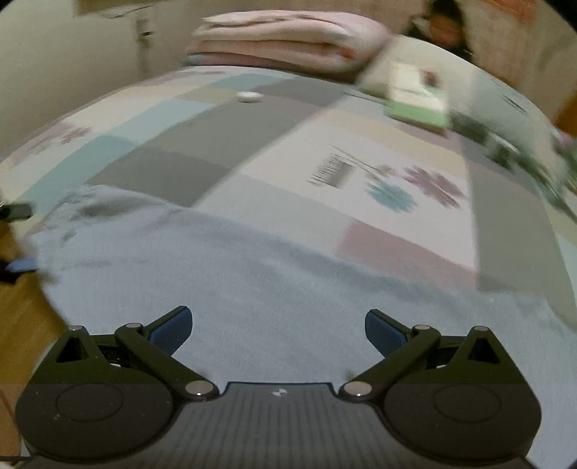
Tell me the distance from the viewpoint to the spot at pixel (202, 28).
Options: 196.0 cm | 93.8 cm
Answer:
93.8 cm
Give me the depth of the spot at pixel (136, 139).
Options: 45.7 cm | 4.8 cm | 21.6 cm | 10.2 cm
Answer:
45.7 cm
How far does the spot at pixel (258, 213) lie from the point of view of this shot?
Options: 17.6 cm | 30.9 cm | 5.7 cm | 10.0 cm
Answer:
30.9 cm
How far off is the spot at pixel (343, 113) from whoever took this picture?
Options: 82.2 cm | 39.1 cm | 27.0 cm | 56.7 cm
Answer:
56.7 cm
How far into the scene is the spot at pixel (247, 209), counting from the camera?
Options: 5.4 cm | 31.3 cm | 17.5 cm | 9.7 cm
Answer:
31.3 cm
